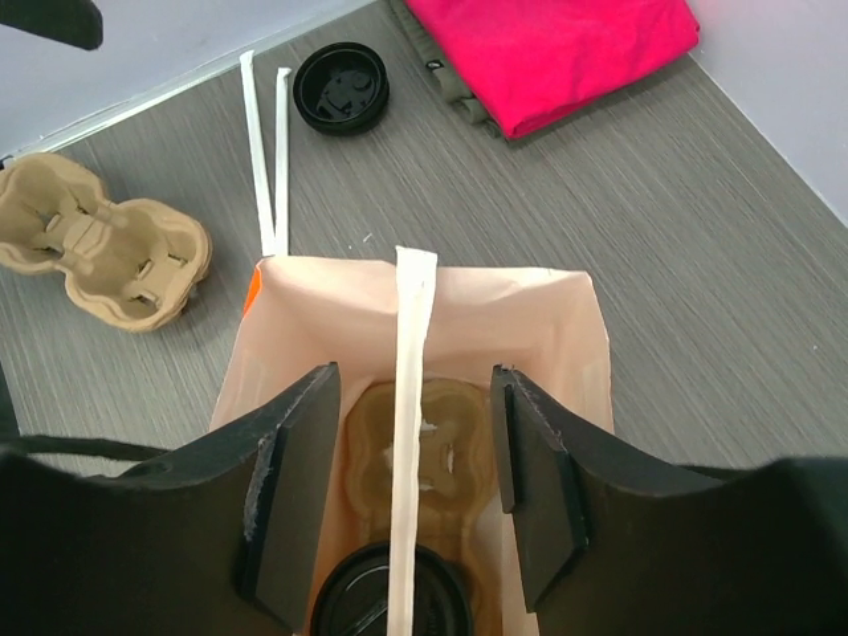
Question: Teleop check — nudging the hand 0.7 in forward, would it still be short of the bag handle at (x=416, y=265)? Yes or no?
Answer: yes

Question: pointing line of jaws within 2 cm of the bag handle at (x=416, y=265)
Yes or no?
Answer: yes

